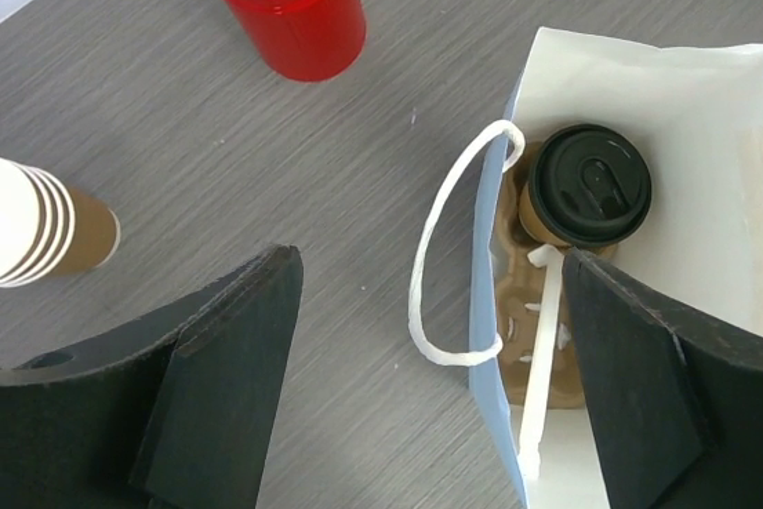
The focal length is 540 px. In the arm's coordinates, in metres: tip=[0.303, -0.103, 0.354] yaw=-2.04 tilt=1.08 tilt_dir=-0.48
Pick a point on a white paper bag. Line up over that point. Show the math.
White paper bag: at (727, 243)
Spot straight below the gripper: (429, 289)
Gap right in the image: about 0.164 m
Gap up in the image: about 0.019 m
Image right, in the arm's axes = (cos(yaw), sin(yaw)) = (cos(-2.04), sin(-2.04)) = (-0.452, -0.892)
Image up, in the arm's axes = (-sin(yaw), cos(yaw)) = (0.892, -0.452)
Move = gap right * image right + gap up * image up = 0.164 * (-0.452, -0.892) + 0.019 * (0.892, -0.452) = (-0.057, -0.155) m
Goal = tip + move = (0.303, -0.103) + (-0.057, -0.155) = (0.246, -0.258) m
Length of the move = sqrt((-0.057)^2 + (-0.155)^2) = 0.165 m
Lined up to begin with (within 0.02 m)? 0.165 >= 0.02, so no
